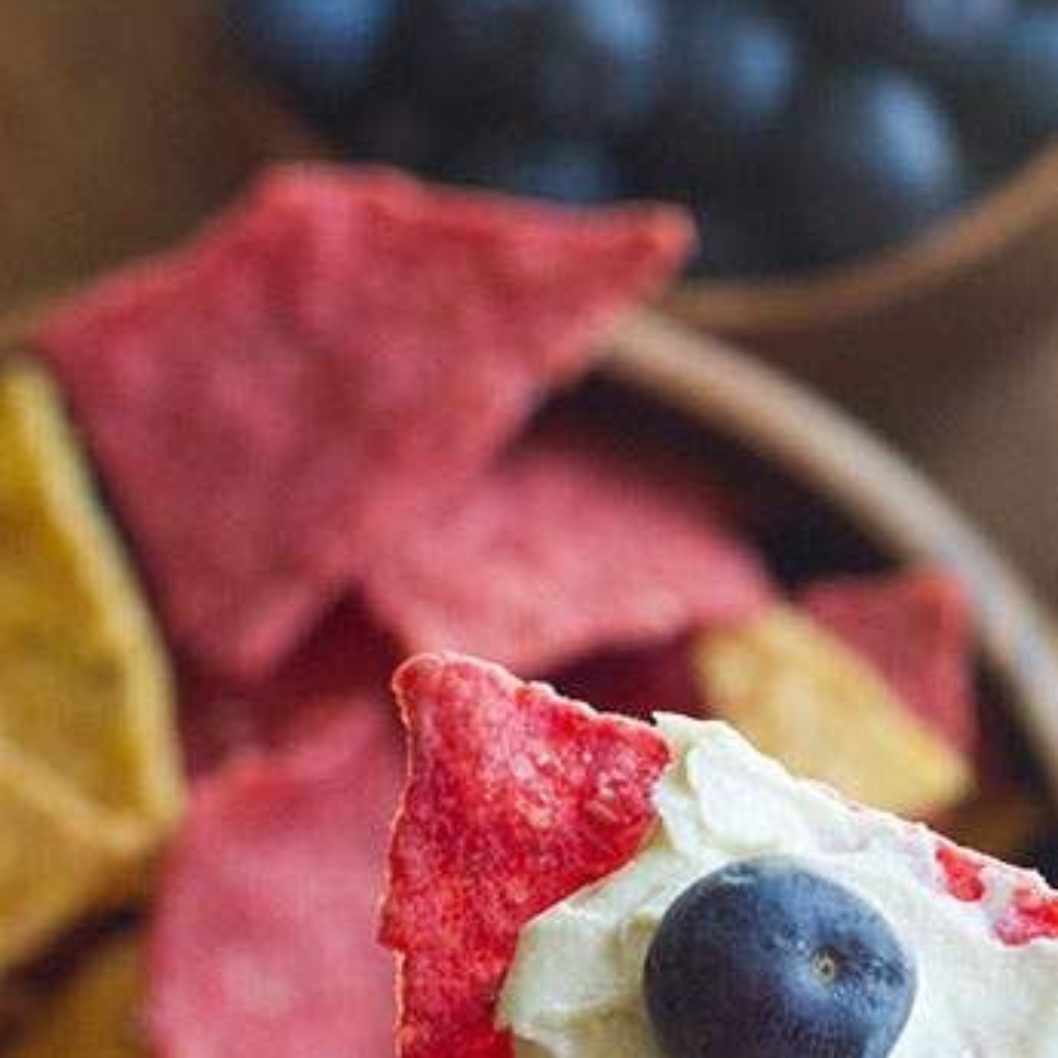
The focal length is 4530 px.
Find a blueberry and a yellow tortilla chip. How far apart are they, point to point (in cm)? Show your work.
Blueberry: pixel (777, 985), depth ≈ 29.6 cm
Yellow tortilla chip: pixel (35, 602), depth ≈ 42.6 cm
Gap across the image ≈ 7.5 cm
Depth gap = 42.6 - 29.6 = 13.0 cm
Straight-line distance = √(gap across the image² + depth gap²) = √(7.5² + 13.0²) = 15.0 cm
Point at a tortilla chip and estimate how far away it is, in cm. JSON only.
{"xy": [455, 955], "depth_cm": 31.3}
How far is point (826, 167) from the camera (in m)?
0.452
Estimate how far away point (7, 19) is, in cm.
50.1
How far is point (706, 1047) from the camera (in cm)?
29.8
